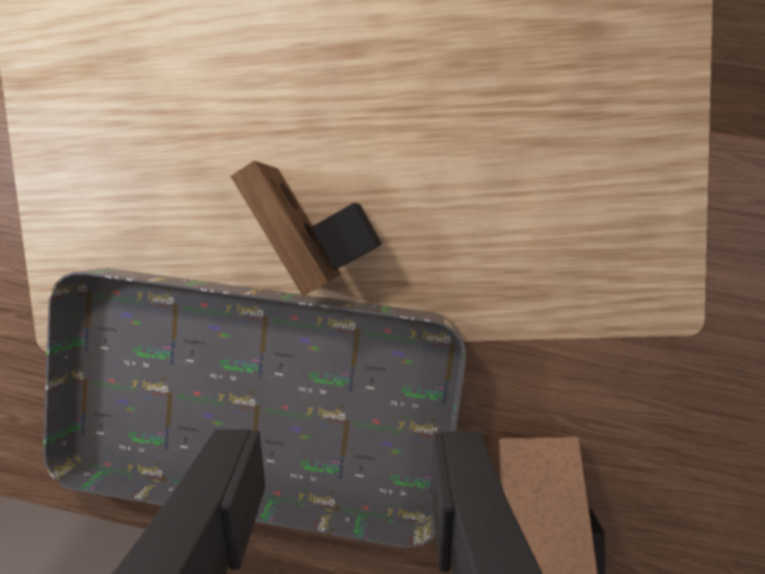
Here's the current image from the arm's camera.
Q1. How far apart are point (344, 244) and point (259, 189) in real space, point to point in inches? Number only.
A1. 3.4

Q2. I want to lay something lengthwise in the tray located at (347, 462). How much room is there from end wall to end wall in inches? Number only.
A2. 15.7

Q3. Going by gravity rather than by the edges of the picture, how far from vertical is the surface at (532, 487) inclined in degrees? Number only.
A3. 61

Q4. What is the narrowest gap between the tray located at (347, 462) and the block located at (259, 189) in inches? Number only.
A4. 0.4

